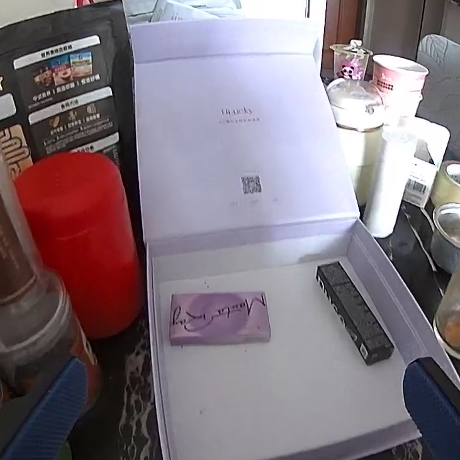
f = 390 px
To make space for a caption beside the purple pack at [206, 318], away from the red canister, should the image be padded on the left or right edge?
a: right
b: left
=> a: right
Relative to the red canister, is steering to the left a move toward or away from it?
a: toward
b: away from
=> a: toward
